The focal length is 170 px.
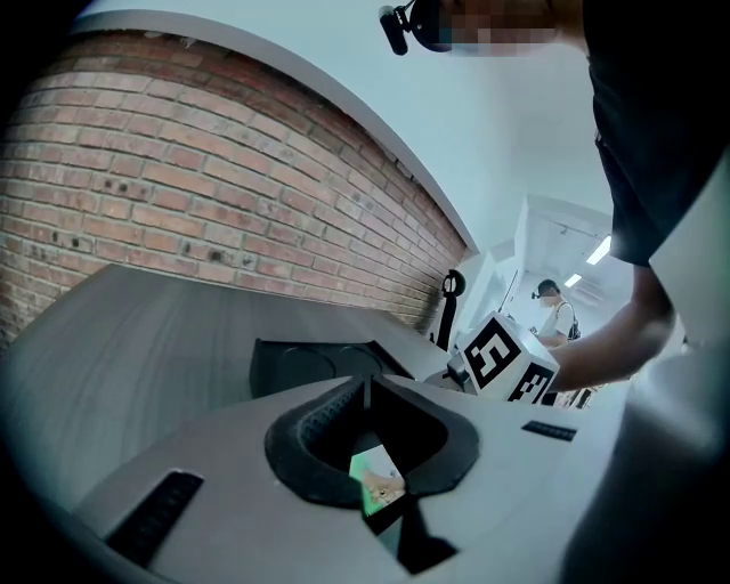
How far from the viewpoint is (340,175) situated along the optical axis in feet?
1.762

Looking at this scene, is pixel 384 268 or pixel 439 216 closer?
pixel 384 268

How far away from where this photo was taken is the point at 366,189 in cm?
62.1

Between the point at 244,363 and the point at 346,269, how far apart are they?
52.3 centimetres

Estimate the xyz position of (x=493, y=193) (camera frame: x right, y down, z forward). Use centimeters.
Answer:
(95.8, -73.5, 102.1)

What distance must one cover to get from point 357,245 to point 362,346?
468 millimetres

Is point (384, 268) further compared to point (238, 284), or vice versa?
point (384, 268)

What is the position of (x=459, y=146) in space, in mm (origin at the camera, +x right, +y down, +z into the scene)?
(453, -704, 632)

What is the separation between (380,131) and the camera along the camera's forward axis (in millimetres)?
459

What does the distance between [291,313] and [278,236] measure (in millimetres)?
248

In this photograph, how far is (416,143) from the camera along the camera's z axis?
1.651 feet

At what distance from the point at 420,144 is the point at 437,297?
107.3 cm

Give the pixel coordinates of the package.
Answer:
(376, 480)

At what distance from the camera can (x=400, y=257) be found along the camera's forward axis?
0.888 meters

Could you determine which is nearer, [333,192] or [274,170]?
[274,170]

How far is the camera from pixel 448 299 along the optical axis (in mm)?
978

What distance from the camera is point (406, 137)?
1.545 feet

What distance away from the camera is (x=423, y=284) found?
112.9cm
